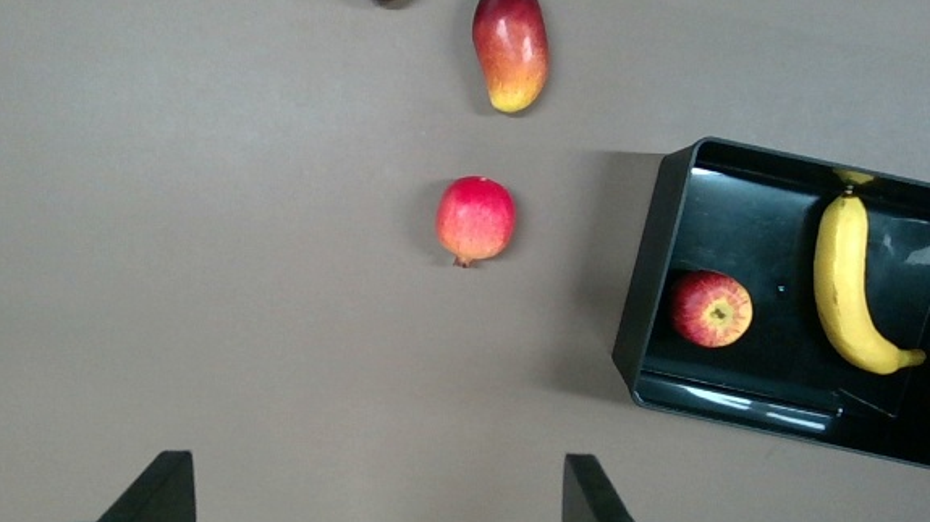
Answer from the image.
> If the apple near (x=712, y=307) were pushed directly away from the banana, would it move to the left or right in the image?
Left
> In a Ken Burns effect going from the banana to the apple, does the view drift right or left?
Left
